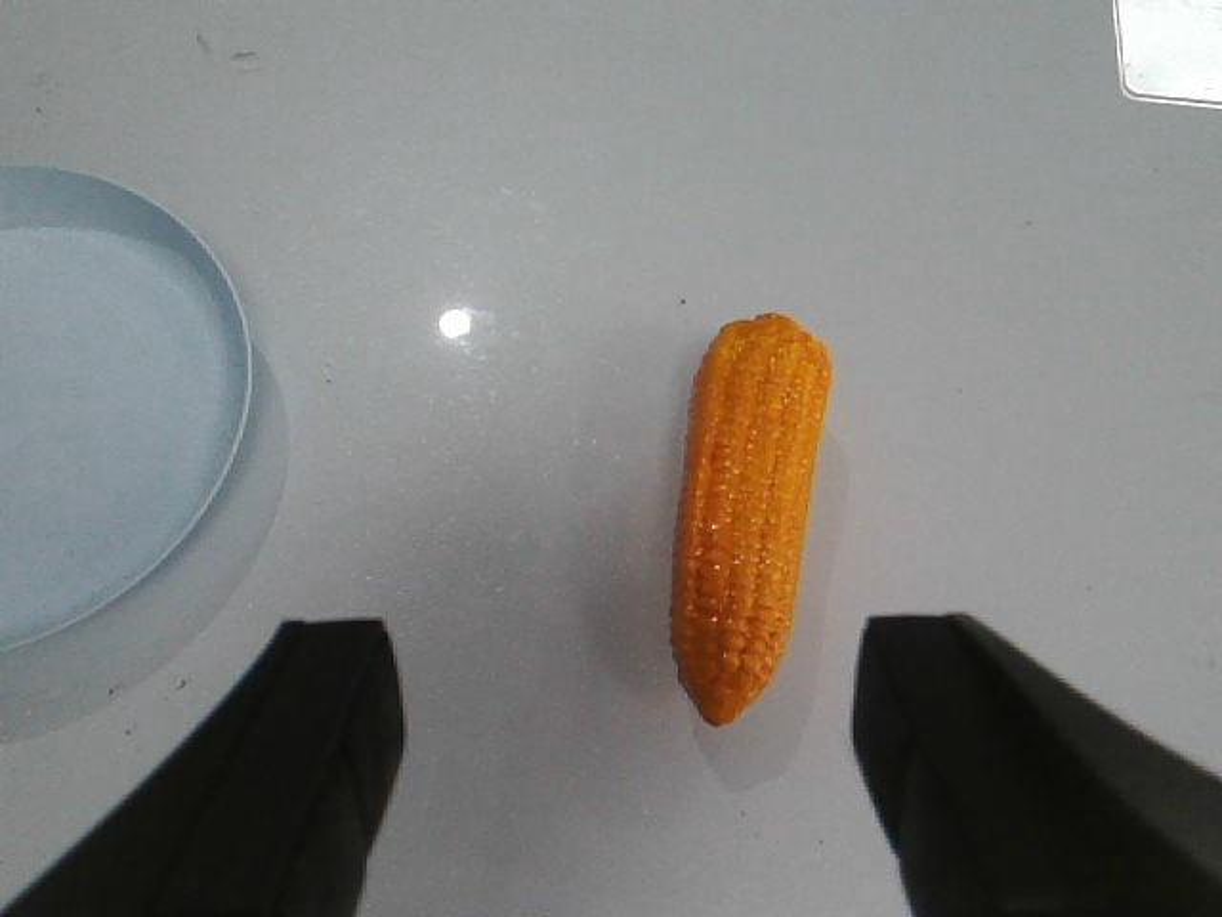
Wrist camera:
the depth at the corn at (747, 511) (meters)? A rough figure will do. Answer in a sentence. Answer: The camera sees the corn at (747, 511) at a depth of 0.29 m.
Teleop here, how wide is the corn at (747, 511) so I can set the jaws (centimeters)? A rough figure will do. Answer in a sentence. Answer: A gripper closing on the corn at (747, 511) needs an opening of about 4 cm.
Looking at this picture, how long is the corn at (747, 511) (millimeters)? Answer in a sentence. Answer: From one end to the other, the corn at (747, 511) is roughly 136 mm.
